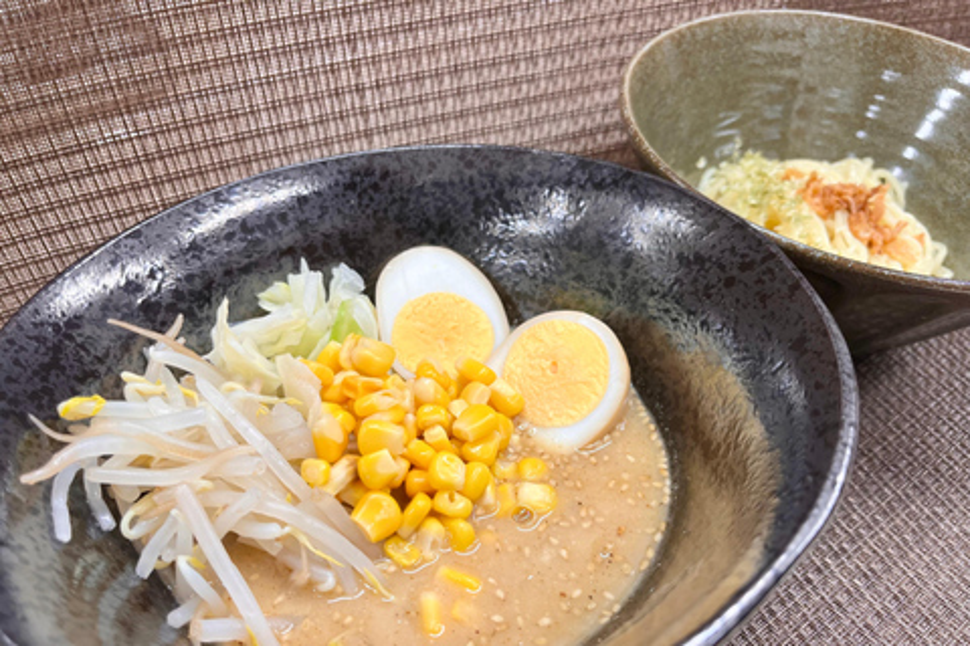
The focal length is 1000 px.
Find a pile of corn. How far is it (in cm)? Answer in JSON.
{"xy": [419, 451], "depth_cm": 32.2}
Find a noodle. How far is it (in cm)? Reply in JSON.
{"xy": [829, 208], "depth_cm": 39.9}
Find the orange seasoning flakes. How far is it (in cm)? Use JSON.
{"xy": [853, 206], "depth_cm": 39.6}
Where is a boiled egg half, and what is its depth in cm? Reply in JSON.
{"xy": [566, 378], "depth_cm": 35.4}
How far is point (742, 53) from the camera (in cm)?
42.2
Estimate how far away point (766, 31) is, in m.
0.42
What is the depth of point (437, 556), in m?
0.32
